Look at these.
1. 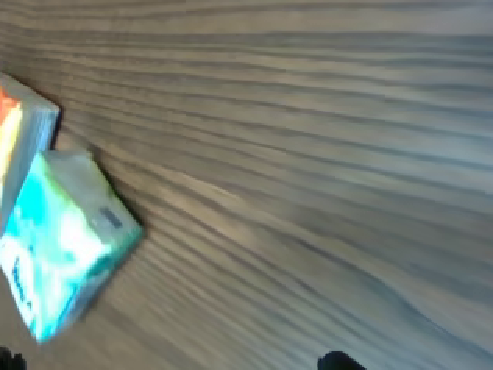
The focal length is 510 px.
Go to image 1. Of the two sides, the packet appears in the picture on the left.
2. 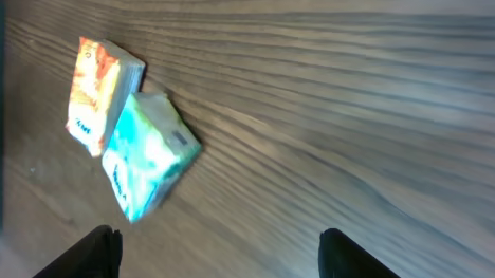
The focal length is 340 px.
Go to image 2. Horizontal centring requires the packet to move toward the right.
